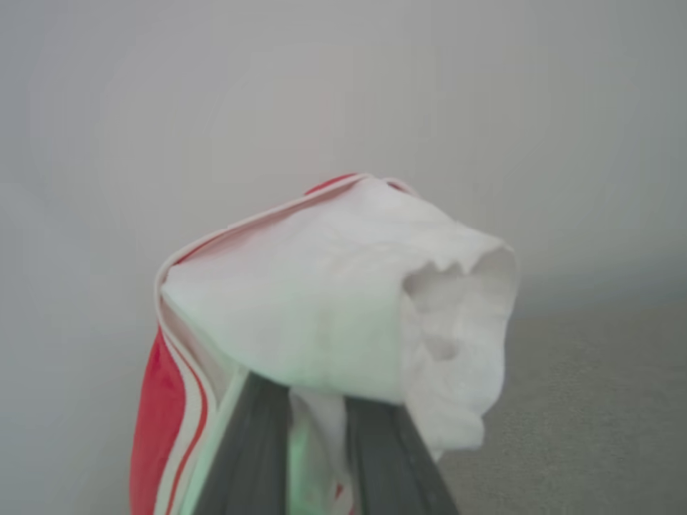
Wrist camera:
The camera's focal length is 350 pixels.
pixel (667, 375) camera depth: 39 centimetres
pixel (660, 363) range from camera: 40 centimetres
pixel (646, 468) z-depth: 33 centimetres
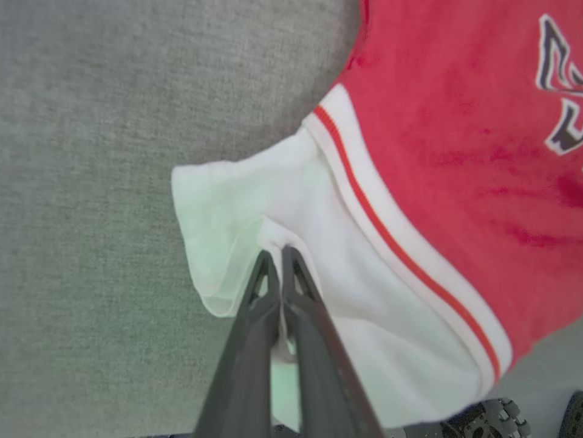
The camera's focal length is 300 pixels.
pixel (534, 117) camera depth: 13 centimetres
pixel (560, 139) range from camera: 14 centimetres
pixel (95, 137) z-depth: 9 centimetres
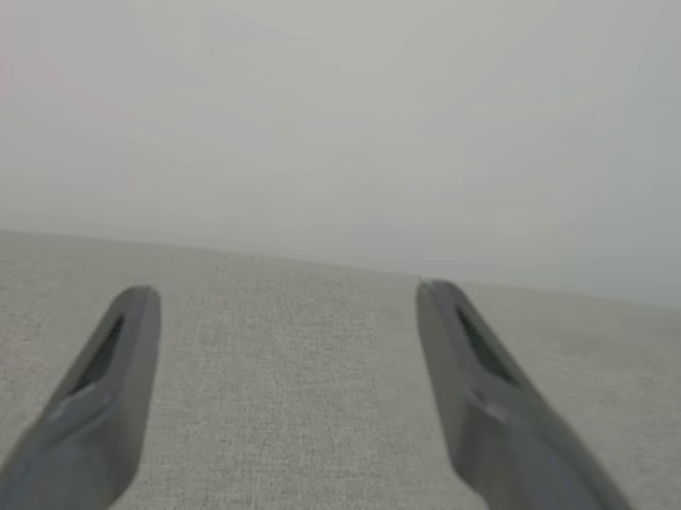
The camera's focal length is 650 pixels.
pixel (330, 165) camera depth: 63 centimetres
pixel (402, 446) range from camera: 32 centimetres
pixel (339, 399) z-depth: 34 centimetres
